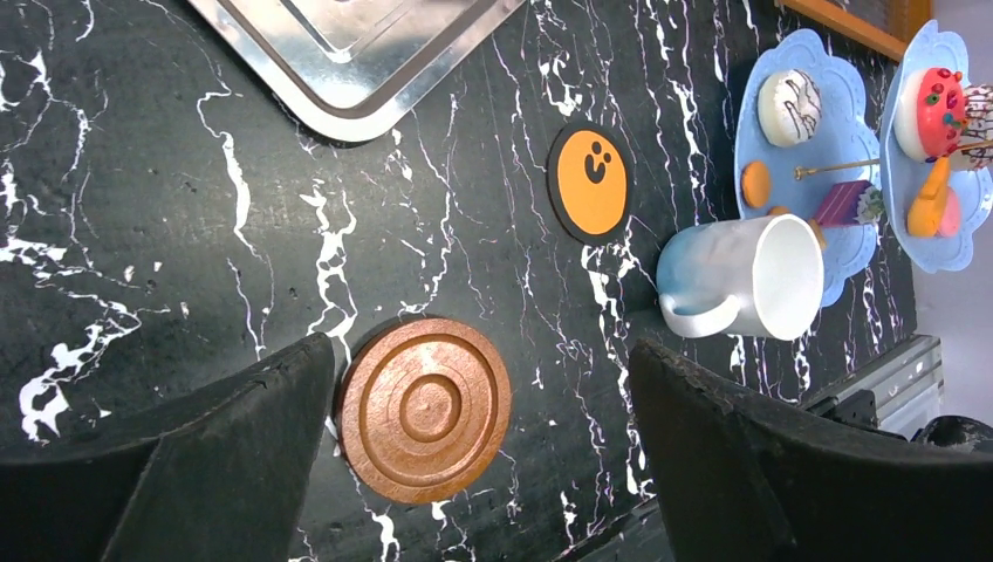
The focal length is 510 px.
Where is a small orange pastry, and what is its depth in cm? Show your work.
Location: (929, 205)
Opposite edges: (918, 236), (947, 158)
Size in the image = sqrt((947 - 918)^2 + (236 - 158)^2) = 83 px
Actual size: about 6.1 cm
Distance = focal length * actual size / size in the image = 510 * 6.1 / 83 = 37.5 cm
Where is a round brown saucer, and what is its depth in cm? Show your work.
Location: (425, 398)
Opposite edges: (424, 320), (424, 502)
Size in the image = 502 - 320 = 182 px
Actual size: about 10.7 cm
Distance = focal length * actual size / size in the image = 510 * 10.7 / 182 = 30.0 cm
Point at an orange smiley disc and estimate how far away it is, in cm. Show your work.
Location: (590, 169)
Opposite edges: (590, 122), (590, 244)
Size in the image = 244 - 122 = 122 px
Actual size: about 9.0 cm
Distance = focal length * actual size / size in the image = 510 * 9.0 / 122 = 37.6 cm
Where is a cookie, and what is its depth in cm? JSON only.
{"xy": [757, 180], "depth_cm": 45.5}
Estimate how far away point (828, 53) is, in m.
0.538
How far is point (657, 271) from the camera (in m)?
0.405
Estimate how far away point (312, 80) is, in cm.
27.2
